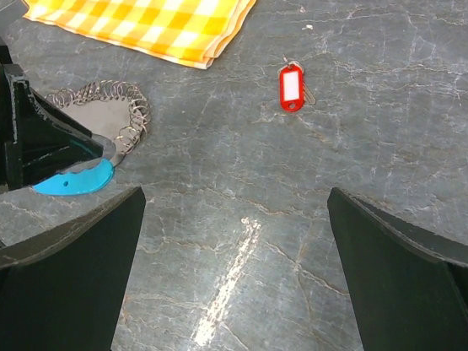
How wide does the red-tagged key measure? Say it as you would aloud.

Two centimetres.

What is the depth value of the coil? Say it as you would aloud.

Forty centimetres.

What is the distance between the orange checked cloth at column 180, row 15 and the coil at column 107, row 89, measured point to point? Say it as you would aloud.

Thirteen centimetres.

